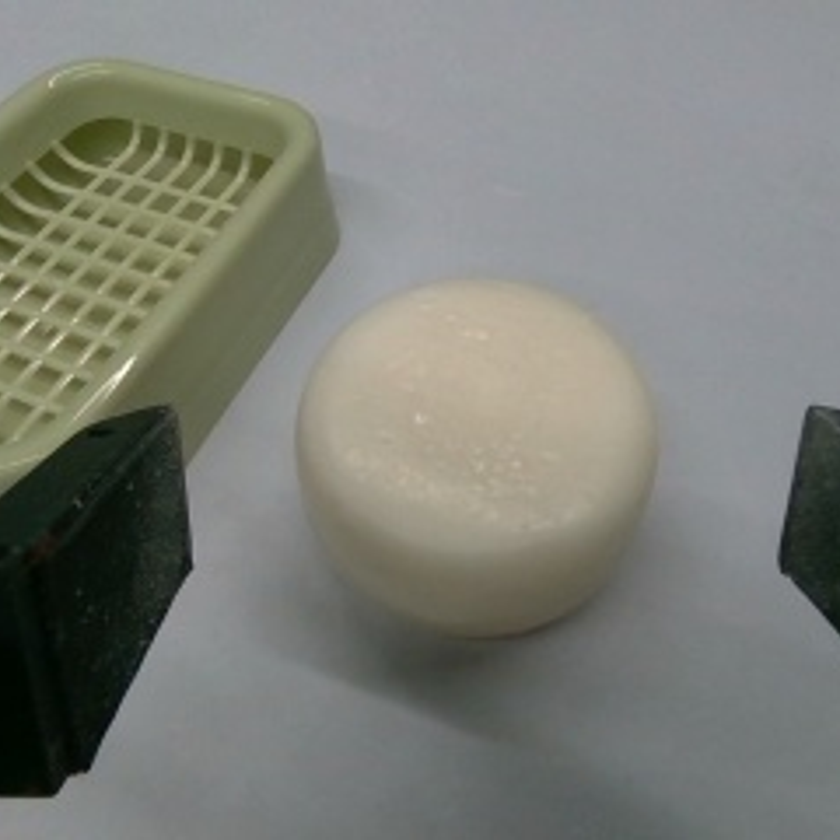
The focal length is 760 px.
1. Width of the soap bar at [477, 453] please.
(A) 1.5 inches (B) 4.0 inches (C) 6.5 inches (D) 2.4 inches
(D) 2.4 inches
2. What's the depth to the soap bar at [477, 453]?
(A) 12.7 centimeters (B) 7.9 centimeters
(A) 12.7 centimeters
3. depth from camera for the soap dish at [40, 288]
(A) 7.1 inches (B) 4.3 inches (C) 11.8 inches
(A) 7.1 inches
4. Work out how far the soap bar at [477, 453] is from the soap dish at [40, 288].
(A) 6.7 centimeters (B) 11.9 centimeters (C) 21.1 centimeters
(B) 11.9 centimeters
